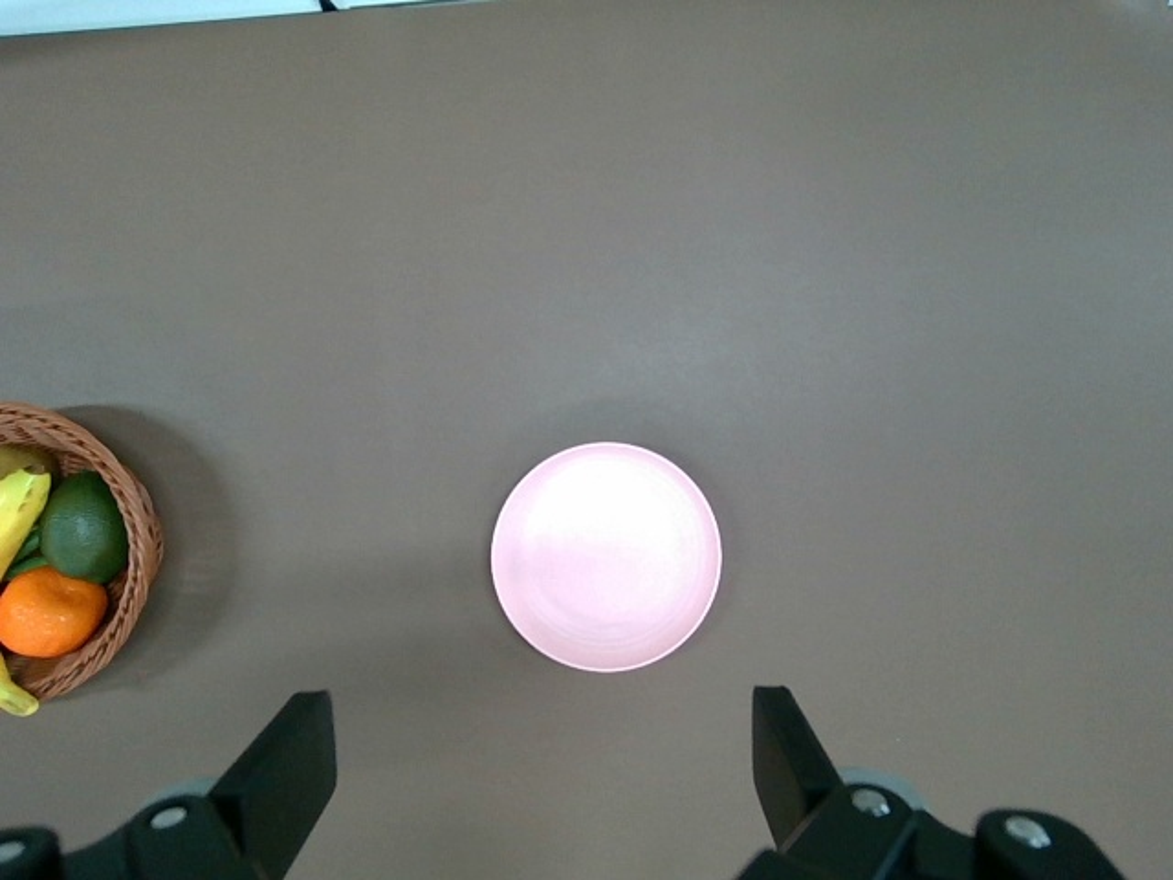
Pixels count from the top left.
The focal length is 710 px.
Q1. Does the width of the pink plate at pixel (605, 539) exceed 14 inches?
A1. No.

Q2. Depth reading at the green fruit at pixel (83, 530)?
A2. Approx. 21.7 inches.

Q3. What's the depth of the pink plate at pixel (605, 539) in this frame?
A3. Approx. 24.4 inches.

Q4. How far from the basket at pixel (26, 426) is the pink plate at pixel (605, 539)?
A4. Approx. 18.8 inches.

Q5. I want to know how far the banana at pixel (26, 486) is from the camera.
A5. Approx. 20.9 inches.

